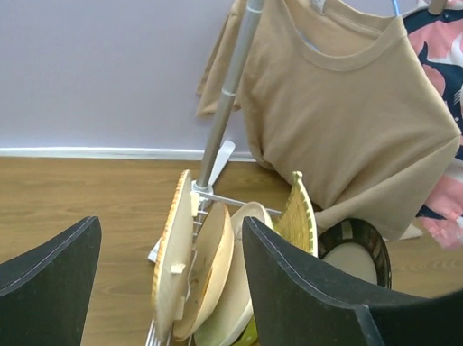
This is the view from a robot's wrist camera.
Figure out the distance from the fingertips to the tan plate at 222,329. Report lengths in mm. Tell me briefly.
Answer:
About 313 mm.
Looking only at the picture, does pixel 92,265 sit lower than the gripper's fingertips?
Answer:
Yes.
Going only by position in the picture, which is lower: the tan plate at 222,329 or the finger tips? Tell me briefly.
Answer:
In the picture, the tan plate at 222,329 appears lower than the finger tips.
